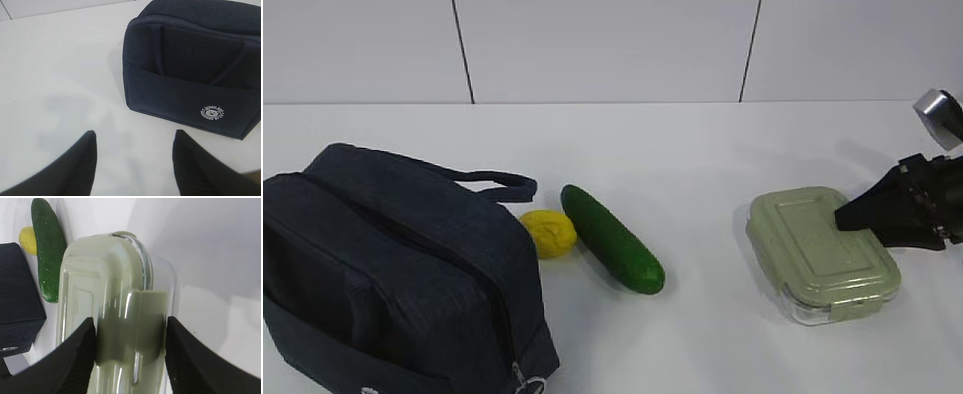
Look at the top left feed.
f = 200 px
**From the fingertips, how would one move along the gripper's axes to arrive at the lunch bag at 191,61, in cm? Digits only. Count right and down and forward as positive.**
(7.9, -1.3, 16.5)

